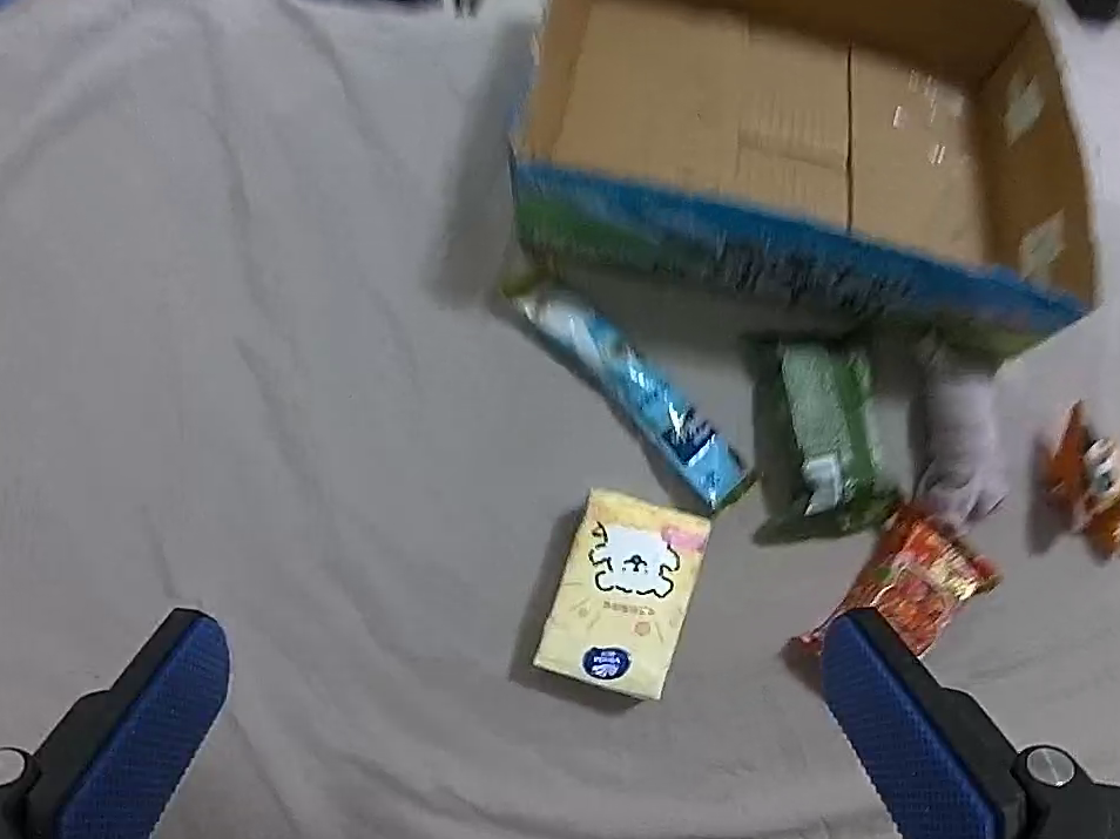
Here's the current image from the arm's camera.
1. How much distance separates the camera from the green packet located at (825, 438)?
37.4 cm
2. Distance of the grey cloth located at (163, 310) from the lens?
40.0 cm
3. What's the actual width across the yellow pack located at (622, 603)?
6.7 cm
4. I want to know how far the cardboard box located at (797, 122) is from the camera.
42.9 cm
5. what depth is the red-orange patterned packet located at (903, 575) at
35.3 cm
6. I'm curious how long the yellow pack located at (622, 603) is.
9.6 cm
